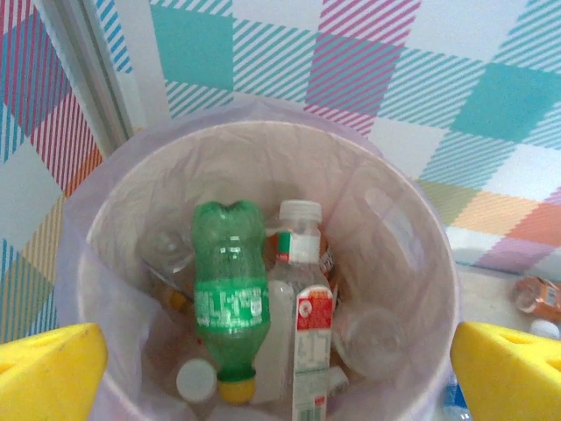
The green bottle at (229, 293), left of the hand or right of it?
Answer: left
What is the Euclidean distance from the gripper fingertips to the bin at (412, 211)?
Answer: 22.7 cm
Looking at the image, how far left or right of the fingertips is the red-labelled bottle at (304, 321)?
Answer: right by 2.4 cm
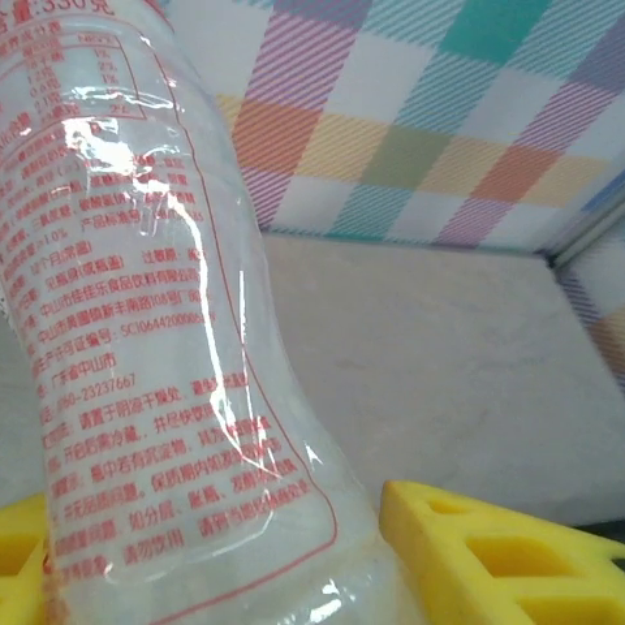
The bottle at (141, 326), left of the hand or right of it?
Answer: left
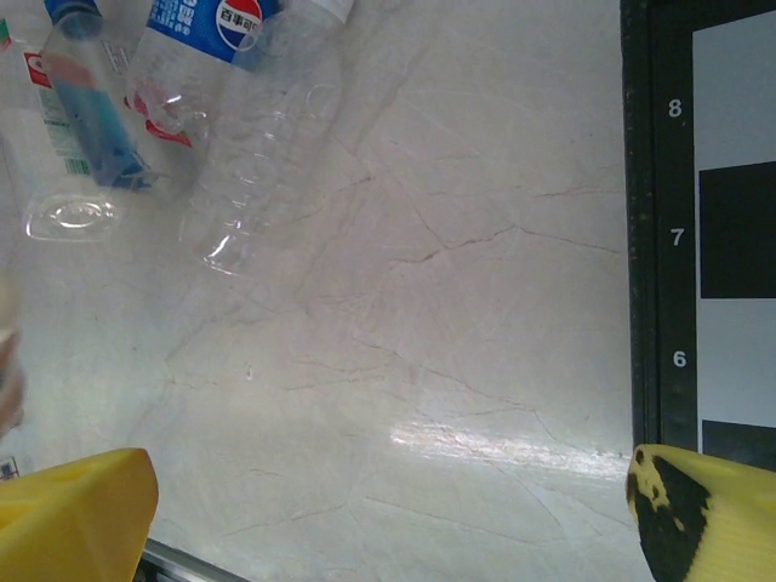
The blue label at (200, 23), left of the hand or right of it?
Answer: left
